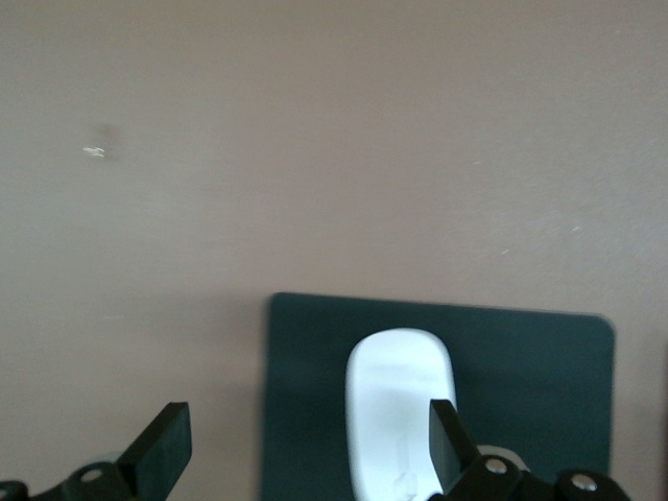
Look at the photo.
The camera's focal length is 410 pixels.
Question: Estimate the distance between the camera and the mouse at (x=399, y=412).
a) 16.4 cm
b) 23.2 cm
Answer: b

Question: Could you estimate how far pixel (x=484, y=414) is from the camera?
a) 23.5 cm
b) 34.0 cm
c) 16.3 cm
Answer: a

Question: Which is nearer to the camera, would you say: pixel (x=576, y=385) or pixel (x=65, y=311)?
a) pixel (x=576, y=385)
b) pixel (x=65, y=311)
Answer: a

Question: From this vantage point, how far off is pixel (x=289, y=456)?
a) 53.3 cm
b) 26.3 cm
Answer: b

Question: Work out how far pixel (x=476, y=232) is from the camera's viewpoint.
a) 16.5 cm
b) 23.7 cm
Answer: b

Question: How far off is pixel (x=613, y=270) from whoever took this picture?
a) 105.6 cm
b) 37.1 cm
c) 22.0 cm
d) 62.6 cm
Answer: c

